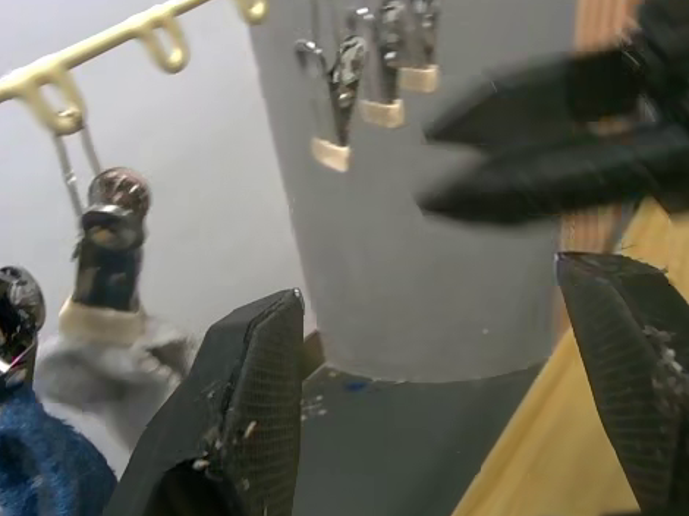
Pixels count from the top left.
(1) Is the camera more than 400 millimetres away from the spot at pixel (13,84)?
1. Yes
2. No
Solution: 2.
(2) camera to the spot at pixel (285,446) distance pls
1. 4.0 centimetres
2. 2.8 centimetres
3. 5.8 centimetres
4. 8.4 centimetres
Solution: 4.
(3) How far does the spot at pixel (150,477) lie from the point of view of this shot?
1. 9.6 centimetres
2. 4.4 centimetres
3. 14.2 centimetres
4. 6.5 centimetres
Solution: 4.
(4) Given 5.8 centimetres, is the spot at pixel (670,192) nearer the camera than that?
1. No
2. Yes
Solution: 1.
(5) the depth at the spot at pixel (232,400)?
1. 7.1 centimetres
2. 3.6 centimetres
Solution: 1.
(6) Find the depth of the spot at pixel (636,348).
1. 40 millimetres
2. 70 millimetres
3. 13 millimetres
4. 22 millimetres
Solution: 2.
